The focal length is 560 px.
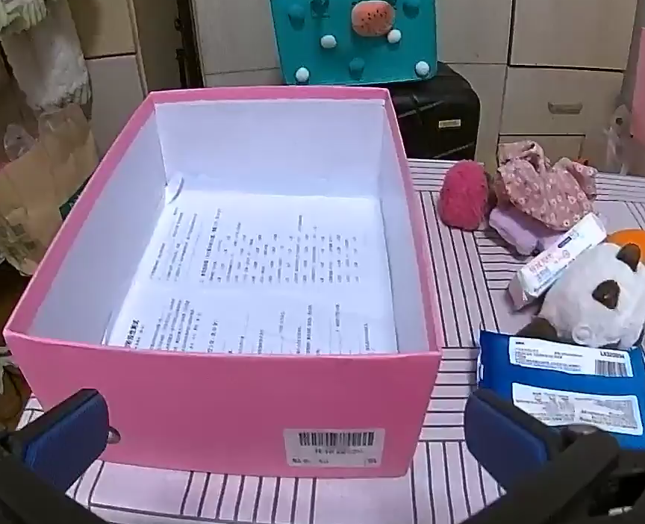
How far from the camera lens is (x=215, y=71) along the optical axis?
1.151 meters

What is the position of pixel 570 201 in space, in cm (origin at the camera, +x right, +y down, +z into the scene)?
(20.0, -4.8, 41.5)

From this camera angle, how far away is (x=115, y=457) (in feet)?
0.961

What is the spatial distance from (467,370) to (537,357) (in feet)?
0.158

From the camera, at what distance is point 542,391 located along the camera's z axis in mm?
316

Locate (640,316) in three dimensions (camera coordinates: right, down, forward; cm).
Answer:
(21.7, 3.7, 33.4)

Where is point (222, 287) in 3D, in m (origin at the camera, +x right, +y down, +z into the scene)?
(-0.075, 0.019, 0.417)

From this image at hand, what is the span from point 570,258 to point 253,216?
26.7cm

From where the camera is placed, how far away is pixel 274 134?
46.8cm

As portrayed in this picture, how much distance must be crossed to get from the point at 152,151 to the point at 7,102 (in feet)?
3.383

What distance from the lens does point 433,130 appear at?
3.429 feet

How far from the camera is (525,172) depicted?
0.414 m

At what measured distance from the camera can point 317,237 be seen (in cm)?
46.3

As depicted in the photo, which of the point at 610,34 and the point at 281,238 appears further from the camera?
the point at 610,34

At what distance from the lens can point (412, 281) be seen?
294mm

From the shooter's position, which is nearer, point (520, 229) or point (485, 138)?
point (520, 229)

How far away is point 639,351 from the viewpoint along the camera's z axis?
1.121 feet

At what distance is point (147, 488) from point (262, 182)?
296mm

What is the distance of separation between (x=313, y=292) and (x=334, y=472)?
6.05 inches

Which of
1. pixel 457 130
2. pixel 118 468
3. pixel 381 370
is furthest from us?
pixel 457 130

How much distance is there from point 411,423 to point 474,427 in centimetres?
14.3

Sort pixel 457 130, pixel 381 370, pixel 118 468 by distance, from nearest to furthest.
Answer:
pixel 381 370 < pixel 118 468 < pixel 457 130

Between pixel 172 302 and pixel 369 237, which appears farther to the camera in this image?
pixel 369 237
